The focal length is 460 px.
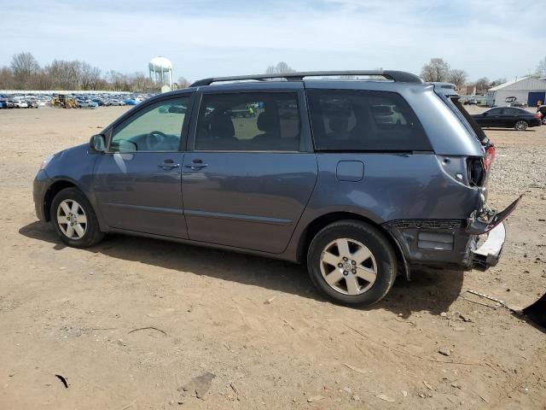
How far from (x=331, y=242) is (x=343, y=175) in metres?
0.57

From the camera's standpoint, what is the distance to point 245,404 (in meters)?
2.75

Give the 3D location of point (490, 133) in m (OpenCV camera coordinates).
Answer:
(12.17, -3.99, 26.02)

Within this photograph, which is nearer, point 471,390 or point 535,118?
point 471,390

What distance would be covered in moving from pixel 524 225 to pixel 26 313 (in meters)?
5.84

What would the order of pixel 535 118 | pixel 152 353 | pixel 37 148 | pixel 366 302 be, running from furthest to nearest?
pixel 535 118
pixel 37 148
pixel 366 302
pixel 152 353

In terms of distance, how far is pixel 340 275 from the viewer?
3930 millimetres

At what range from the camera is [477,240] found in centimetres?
382

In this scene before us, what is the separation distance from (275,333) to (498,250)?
1945 millimetres

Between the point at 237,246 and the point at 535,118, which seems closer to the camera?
the point at 237,246

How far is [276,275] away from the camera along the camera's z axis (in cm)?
466

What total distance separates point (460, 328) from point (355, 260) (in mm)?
953

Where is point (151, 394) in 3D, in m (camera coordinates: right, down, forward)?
(-0.74, 1.16, 2.84)

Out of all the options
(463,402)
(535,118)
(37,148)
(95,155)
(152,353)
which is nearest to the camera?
(463,402)

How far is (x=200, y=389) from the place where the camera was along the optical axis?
288 cm

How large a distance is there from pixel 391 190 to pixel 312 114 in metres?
0.96

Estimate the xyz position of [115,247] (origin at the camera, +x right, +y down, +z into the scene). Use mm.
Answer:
(-1861, 499, 5488)

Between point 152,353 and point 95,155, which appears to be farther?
point 95,155

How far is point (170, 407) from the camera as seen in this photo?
272 cm

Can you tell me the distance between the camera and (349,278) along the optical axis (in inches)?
154

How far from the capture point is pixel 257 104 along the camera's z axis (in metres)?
4.27

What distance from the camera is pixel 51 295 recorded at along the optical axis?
4.18 meters

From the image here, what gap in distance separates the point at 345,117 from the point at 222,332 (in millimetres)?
2015
